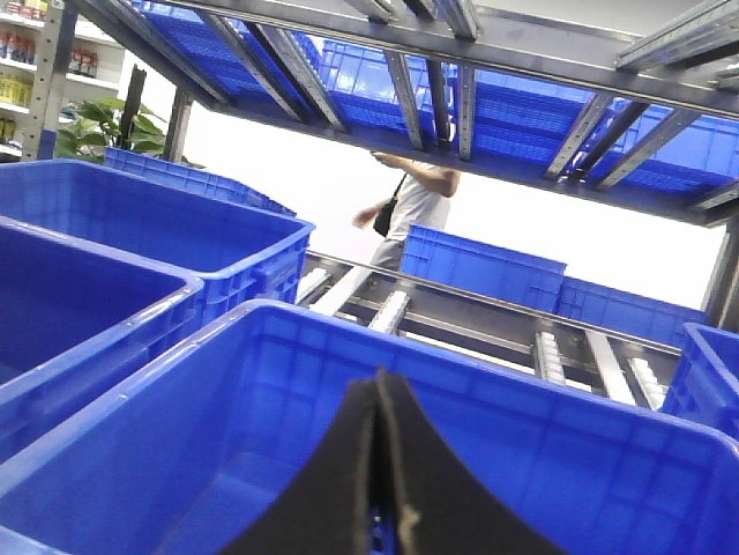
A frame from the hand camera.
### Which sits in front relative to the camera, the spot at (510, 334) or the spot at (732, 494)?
The spot at (732, 494).

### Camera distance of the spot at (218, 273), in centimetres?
57.2 cm.

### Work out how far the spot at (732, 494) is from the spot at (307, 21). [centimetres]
104.2 cm.

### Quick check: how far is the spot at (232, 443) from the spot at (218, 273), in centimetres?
16.4 cm.

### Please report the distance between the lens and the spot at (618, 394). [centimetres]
87.3 cm.

